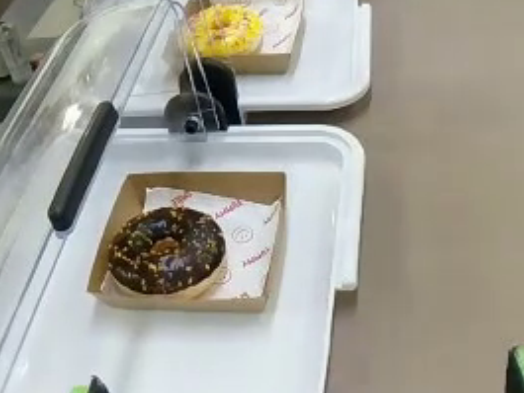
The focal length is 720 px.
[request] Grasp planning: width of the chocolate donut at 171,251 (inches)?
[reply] around 3.6 inches
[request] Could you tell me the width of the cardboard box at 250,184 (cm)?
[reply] around 14.9 centimetres
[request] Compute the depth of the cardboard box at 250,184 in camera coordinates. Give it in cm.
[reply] around 60.4 centimetres
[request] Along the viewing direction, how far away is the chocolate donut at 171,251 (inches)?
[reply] around 21.8 inches
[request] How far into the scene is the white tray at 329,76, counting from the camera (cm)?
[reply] around 72.3 centimetres
